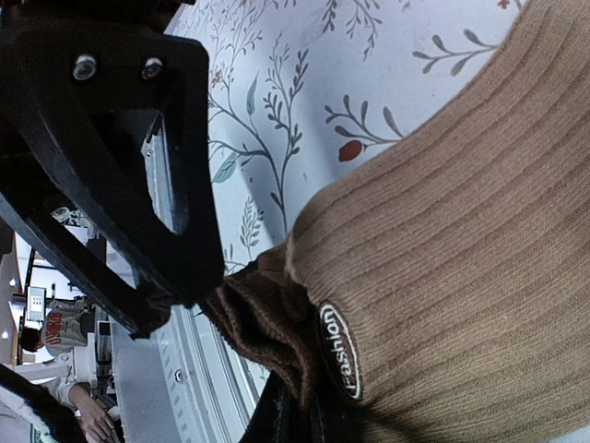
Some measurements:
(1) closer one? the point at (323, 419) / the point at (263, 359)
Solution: the point at (323, 419)
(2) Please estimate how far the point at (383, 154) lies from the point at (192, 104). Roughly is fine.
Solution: 56 millimetres
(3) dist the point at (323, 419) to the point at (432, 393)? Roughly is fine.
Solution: 26 millimetres
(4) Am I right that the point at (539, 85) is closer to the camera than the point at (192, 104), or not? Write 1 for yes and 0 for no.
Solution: 1
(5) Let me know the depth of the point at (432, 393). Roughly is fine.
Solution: 60 millimetres
